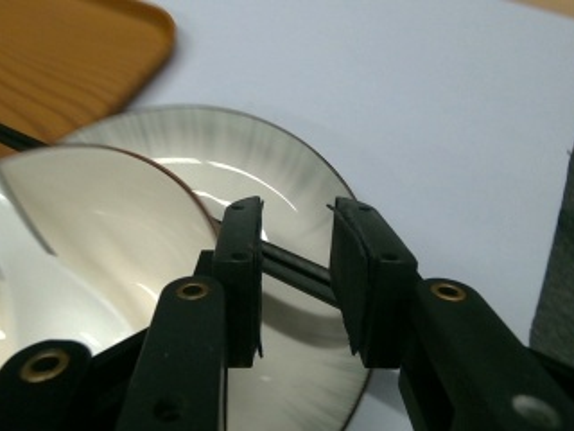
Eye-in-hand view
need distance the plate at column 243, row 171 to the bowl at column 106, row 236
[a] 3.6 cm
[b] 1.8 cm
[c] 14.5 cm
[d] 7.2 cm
[d]
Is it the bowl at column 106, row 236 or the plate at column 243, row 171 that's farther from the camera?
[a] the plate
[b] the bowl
[a]
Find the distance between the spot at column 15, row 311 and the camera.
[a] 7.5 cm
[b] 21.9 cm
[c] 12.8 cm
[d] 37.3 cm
[c]
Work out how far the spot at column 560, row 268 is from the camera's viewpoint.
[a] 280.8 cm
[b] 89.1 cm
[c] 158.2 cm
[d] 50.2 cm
[b]
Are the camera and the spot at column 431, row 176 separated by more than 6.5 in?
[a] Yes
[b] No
[a]
